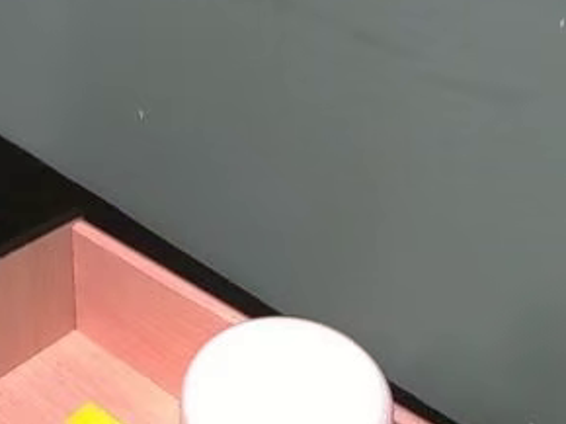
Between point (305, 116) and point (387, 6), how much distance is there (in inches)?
3.09

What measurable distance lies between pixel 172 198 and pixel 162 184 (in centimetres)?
1.1

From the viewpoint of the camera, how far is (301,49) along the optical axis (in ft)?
1.305

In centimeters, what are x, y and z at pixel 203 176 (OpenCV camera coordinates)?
(-5.0, -2.2, 48.4)

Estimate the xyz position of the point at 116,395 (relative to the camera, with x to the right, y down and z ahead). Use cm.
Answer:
(-6.4, 7.0, 28.9)

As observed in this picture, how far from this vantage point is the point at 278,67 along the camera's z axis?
41.2 cm

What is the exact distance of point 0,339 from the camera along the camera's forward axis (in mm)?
280

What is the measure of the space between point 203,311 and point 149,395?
0.175 feet

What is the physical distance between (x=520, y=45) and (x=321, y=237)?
161 millimetres

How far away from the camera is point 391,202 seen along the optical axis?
1.313 feet

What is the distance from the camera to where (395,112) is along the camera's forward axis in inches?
14.89

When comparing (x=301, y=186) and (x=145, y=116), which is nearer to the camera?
(x=301, y=186)

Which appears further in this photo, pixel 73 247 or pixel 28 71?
pixel 28 71

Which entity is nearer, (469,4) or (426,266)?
(469,4)

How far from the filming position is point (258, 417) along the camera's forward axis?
11.6cm

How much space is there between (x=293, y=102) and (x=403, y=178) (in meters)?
0.072

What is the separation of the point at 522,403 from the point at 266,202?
17.7 cm

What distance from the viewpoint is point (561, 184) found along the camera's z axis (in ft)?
1.116

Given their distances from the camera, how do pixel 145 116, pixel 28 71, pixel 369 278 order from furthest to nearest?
1. pixel 28 71
2. pixel 145 116
3. pixel 369 278

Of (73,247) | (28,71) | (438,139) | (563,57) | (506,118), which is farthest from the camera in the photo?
(28,71)

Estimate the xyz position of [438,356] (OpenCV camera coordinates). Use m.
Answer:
(0.083, 0.078, 0.421)

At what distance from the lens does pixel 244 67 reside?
427 mm

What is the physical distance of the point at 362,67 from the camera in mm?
379
